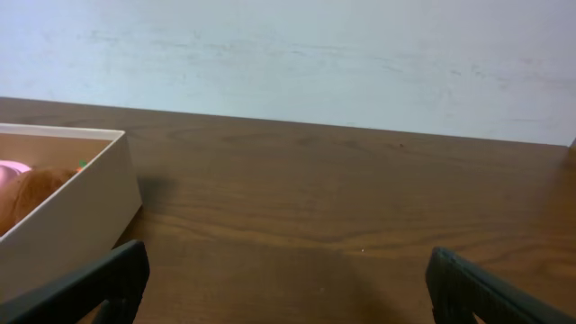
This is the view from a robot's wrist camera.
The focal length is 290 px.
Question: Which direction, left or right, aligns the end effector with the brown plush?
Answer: left

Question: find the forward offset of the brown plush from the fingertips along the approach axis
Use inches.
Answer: 5.6 in

